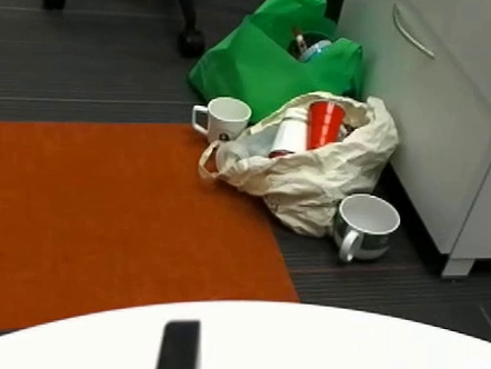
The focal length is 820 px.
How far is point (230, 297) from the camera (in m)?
1.45
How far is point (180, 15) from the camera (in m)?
2.20
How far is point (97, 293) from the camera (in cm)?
141.0
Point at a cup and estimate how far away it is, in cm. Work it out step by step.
Pixel: (367, 218)
Opposite edges: (346, 261), (378, 197)
Size in the image = sqrt((378 - 346)^2 + (261 - 197)^2) = 72 px
True size ≈ 14.4 cm
Distance from the camera = focal length * true size / size in the image = 820 * 14.4 / 72 = 164.0 cm
